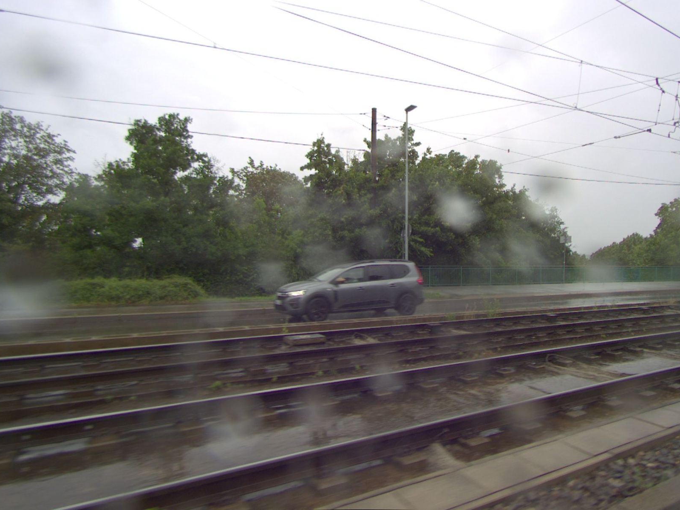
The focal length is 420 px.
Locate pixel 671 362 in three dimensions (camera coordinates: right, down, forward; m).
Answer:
(5.11, 1.59, 6.14)

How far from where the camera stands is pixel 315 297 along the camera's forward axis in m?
11.5

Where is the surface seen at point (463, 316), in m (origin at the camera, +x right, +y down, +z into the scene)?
(3.23, 1.55, 10.72)

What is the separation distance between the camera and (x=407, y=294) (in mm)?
12364

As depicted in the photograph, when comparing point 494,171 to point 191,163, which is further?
point 494,171

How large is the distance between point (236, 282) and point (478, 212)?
15768mm

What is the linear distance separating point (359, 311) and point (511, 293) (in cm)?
1013

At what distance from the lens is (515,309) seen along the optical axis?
465 inches

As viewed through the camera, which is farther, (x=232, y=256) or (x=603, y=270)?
(x=603, y=270)

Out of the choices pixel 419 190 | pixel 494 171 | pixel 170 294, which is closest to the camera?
pixel 170 294

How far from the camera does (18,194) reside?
35108 mm

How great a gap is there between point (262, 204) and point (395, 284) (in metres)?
24.6

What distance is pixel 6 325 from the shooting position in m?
10.7

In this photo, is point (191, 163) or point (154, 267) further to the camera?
point (191, 163)

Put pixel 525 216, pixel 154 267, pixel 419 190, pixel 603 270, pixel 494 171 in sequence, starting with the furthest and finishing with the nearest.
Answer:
pixel 525 216 → pixel 603 270 → pixel 494 171 → pixel 419 190 → pixel 154 267

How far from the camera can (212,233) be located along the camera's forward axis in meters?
22.0

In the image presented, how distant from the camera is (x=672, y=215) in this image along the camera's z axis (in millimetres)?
56647

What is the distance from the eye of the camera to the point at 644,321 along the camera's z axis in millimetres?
10568

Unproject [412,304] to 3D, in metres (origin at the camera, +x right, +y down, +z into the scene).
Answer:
(2.20, 1.45, 12.55)

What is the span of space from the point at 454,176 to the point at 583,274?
48.1ft

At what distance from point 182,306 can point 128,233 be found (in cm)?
647

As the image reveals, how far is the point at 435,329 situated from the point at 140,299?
1004cm

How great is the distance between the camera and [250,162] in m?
37.0
